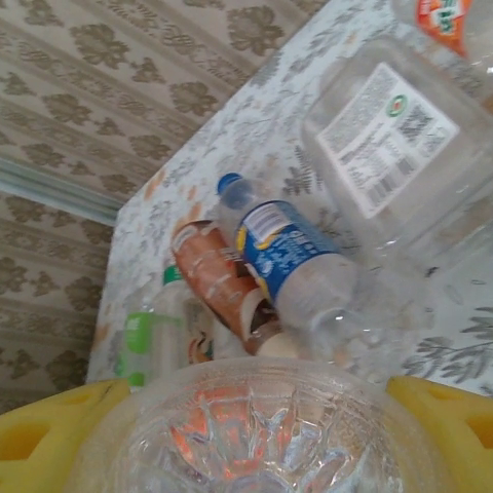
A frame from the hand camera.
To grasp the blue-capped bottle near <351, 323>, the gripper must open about 5 centimeters.
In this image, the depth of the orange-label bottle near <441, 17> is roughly 21 centimeters.
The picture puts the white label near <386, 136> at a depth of 22 centimeters.
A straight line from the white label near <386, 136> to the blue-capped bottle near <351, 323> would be 10 centimeters long.
